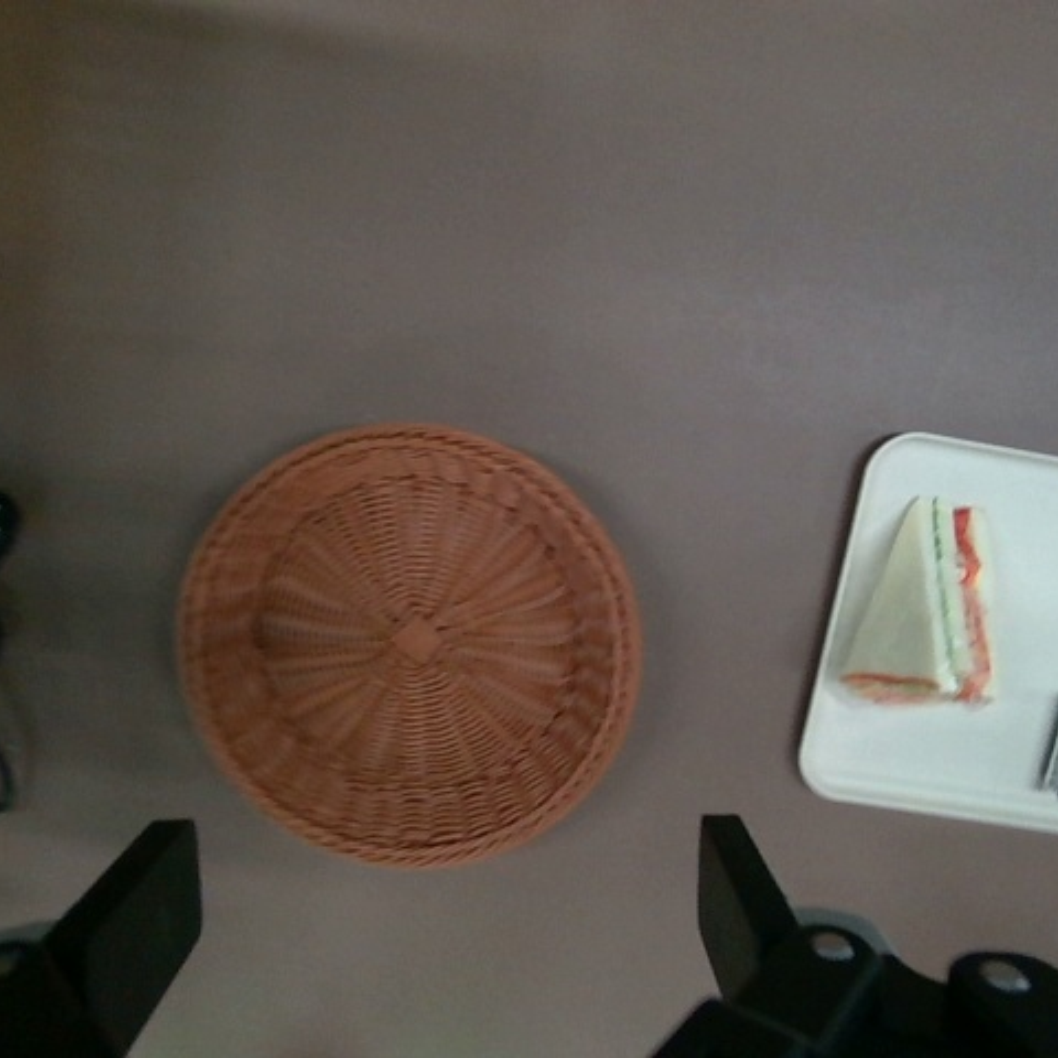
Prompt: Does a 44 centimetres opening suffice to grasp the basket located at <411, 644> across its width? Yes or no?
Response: Yes

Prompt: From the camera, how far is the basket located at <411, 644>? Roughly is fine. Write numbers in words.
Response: Fifty-eight centimetres

